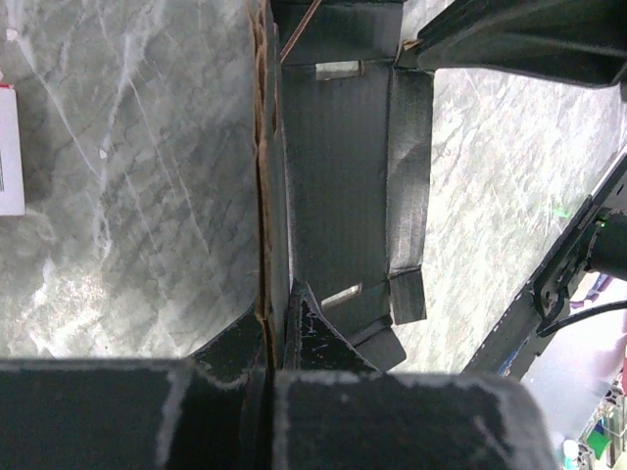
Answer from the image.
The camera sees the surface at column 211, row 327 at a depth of 8 in.
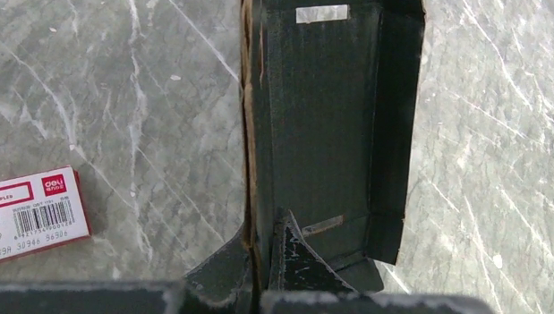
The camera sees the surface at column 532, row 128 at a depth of 13 in.
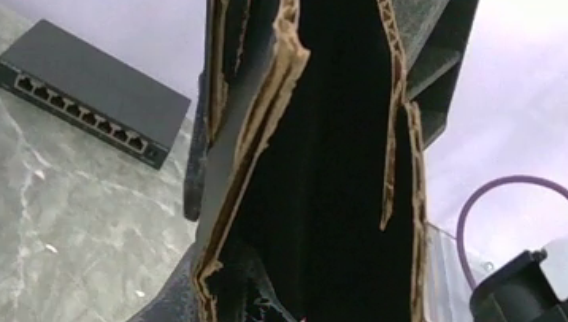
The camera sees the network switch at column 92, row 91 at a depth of 23 in.
